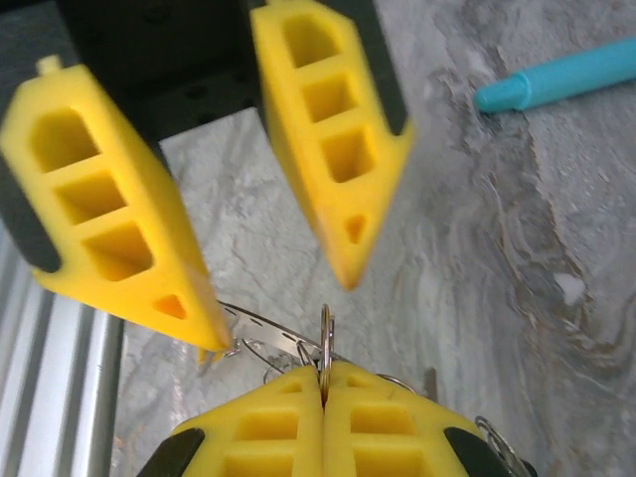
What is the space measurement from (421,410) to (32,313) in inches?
11.14

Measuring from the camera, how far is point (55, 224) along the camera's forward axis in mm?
72

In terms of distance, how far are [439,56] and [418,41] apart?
30mm

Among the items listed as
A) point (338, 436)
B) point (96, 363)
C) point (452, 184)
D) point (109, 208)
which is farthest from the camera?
point (452, 184)

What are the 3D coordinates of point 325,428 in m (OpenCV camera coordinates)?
(0.001, 0.031, 0.064)

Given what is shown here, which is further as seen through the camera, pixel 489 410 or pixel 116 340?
pixel 116 340

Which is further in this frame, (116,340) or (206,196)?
(206,196)

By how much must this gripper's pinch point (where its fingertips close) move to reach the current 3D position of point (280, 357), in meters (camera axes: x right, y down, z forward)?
(-0.025, 0.037, 0.143)

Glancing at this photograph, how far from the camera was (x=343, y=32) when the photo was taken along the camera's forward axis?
0.081 metres

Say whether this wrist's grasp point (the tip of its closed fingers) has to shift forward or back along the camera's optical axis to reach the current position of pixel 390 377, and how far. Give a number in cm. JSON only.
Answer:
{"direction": "forward", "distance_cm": 13.6}

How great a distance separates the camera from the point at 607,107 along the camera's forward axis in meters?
0.329

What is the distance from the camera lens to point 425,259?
0.265 m

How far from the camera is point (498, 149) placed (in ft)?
1.020

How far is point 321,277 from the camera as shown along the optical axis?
0.858ft

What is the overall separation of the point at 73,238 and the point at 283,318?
0.603 ft

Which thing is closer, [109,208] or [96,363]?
[109,208]

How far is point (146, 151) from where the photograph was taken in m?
0.102

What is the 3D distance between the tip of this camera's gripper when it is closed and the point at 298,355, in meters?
0.146

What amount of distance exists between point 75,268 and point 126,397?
19.0 centimetres

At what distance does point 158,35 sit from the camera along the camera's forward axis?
0.096 meters

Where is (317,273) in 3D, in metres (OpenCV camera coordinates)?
(-0.001, 0.024, 0.263)

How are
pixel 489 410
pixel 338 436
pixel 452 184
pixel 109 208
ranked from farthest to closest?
pixel 452 184 > pixel 489 410 > pixel 109 208 > pixel 338 436

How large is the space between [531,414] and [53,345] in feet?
0.961

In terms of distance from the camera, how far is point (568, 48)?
0.369 meters

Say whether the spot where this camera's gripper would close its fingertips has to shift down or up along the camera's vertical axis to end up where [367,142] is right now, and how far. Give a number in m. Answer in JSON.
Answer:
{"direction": "up", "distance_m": 0.057}

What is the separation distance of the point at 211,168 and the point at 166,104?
7.80 inches

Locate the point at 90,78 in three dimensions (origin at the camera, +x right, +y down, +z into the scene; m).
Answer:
(-0.044, -0.031, 0.074)
